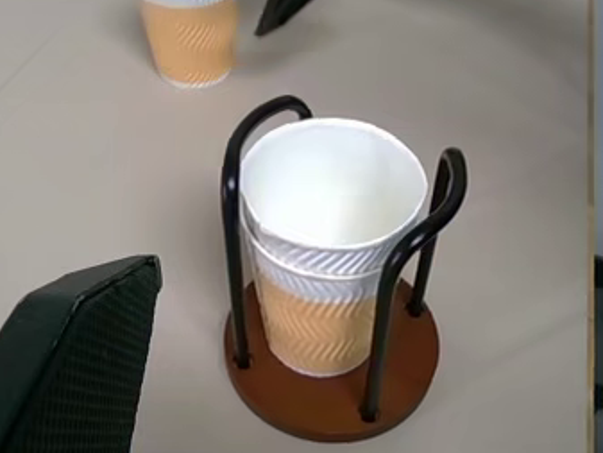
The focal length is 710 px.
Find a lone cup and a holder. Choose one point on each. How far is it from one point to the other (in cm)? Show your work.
Lone cup: at (186, 9), depth ≈ 42.9 cm
Holder: at (328, 410), depth ≈ 31.3 cm
Offset in the image plane ≈ 23.0 cm
Depth offset = 42.9 − 31.3 = 11.6 cm
Straight-line distance = √(offset in the image plane² + depth offset²) = √(23.0² + 11.6²) = 25.8 cm
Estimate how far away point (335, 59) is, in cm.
50.1
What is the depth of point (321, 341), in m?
0.29
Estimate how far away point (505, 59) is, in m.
0.51
